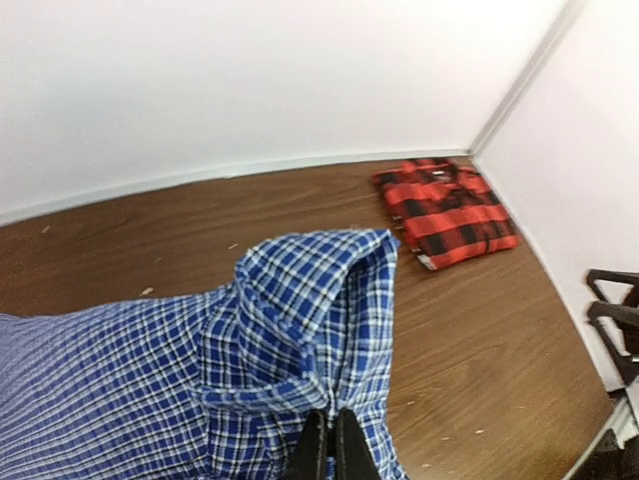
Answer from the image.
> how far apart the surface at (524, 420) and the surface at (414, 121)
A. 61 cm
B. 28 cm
A.
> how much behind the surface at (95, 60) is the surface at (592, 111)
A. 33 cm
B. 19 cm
B.
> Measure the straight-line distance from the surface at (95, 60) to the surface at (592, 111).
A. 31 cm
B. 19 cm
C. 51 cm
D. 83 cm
D.
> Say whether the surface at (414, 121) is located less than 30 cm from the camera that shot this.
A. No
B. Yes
A.
